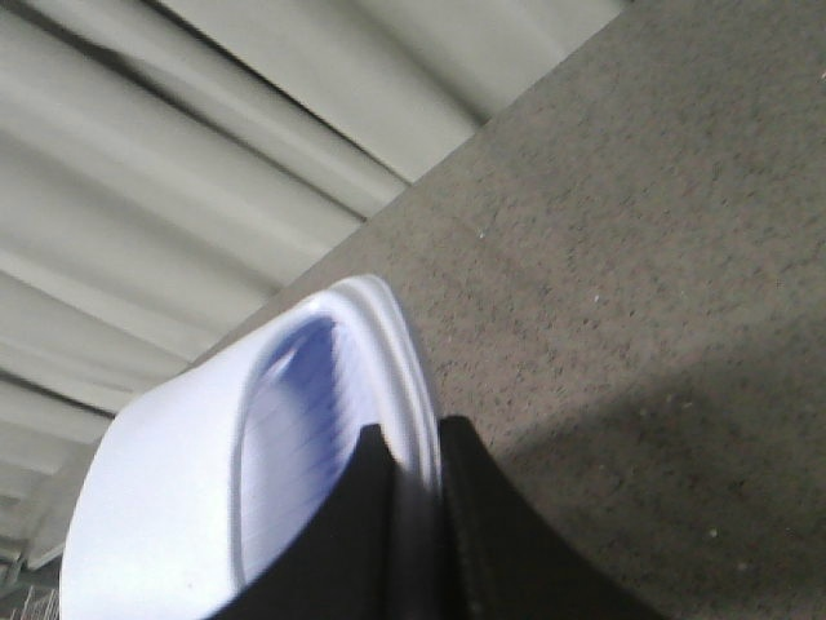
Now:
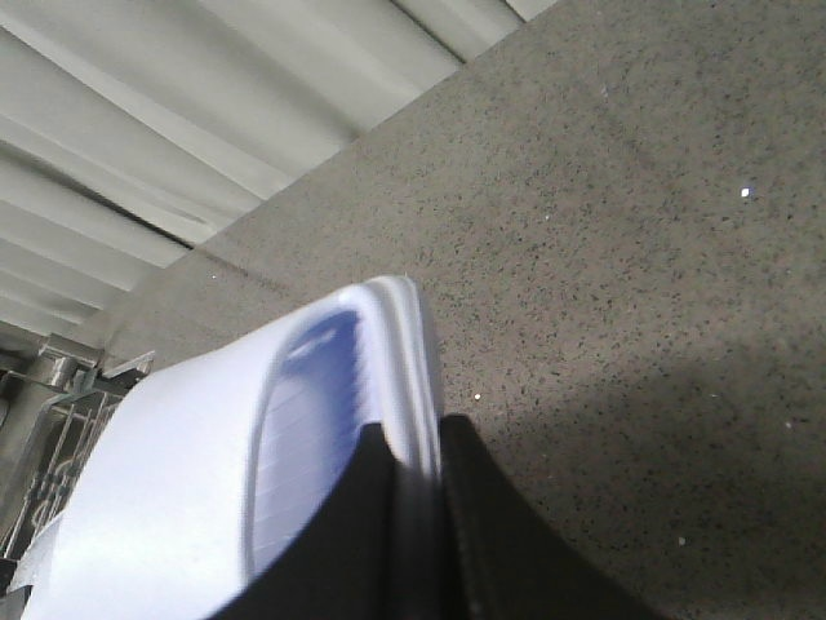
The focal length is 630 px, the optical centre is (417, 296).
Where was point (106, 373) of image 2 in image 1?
[32, 565]
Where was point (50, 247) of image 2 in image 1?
out of view
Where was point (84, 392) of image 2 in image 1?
[8, 589]
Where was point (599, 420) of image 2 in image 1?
hidden
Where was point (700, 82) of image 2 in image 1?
[549, 220]
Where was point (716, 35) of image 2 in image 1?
[556, 184]
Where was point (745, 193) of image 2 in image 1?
[593, 304]
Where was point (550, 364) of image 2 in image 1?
hidden
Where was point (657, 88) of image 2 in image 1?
[518, 228]
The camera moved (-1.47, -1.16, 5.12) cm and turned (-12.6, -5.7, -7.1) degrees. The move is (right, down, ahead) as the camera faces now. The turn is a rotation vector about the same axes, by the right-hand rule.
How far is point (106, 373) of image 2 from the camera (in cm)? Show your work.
In image 1: (32, 565)
Lens distortion: small
Corrected for the turn = (32, 565) rotated by (12.6, 5.7, 7.1) degrees = (113, 364)
Disparity in y = 364 - 373 = -9 px, too small to triangulate
Depth by eye ≈ 109.4 cm
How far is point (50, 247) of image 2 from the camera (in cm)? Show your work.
In image 1: out of view, so can't triangulate
Depth by eye ≈ 108.1 cm
